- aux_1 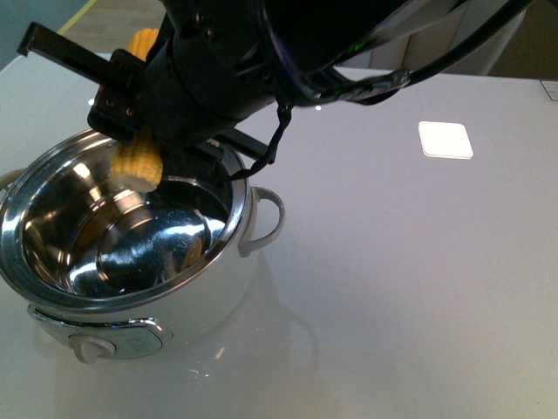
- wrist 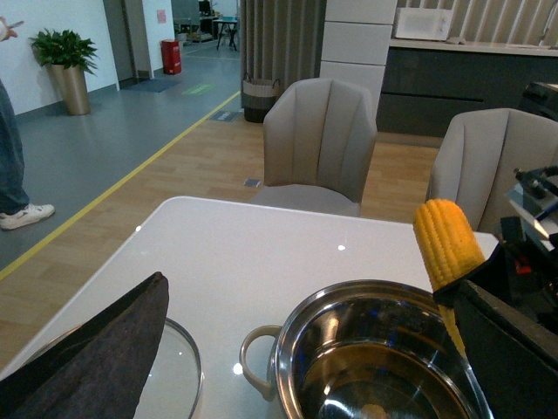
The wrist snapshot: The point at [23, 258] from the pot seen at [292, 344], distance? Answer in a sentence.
The distance from the point at [23, 258] to the pot seen at [292, 344] is 197.5 centimeters.
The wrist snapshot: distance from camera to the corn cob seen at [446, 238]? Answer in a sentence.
Measured from the camera, the corn cob seen at [446, 238] is 26.8 centimeters away.
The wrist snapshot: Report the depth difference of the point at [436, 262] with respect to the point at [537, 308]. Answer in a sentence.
The distance from the camera to the point at [436, 262] exceeds that to the point at [537, 308] by 6.4 centimeters.
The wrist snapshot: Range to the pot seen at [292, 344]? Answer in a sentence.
The camera sees the pot seen at [292, 344] at a depth of 34.9 centimeters.
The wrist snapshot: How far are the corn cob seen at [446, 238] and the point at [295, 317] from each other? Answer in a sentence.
The direct distance between the corn cob seen at [446, 238] and the point at [295, 317] works out to 17.7 centimeters.
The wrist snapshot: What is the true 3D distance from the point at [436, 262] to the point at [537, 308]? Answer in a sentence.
The estimated distance from the point at [537, 308] to the point at [436, 262] is 7.4 centimeters.
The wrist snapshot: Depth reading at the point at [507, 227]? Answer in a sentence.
In camera coordinates, the point at [507, 227] has a depth of 22.9 centimeters.
